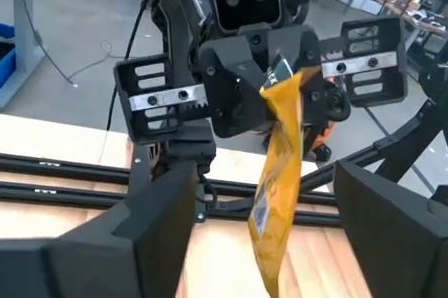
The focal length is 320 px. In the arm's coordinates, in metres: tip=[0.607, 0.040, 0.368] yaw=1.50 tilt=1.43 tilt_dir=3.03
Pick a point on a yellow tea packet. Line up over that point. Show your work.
Yellow tea packet: pixel (277, 178)
Going straight down, the gripper lands at: (267, 177)
Error right in the image ≈ 0.001 m
Error up in the image ≈ -0.008 m
Image right, in the arm's axes = (cos(yaw), sin(yaw)) = (cos(1.50), sin(1.50)) = (0.071, 0.997)
Image up, in the arm's axes = (-sin(yaw), cos(yaw)) = (-0.997, 0.071)
Move = error right * image right + error up * image up = 0.001 * (0.071, 0.997) + (-0.008) * (-0.997, 0.071) = (0.008, 0.000) m
Target = tip + move = (0.607, 0.040) + (0.008, 0.000) = (0.615, 0.040) m
Distance to move = sqrt(0.008^2 + 0.000^2) = 0.008 m
Already lined up (within 0.02 m)? 0.008 < 0.02, so yes
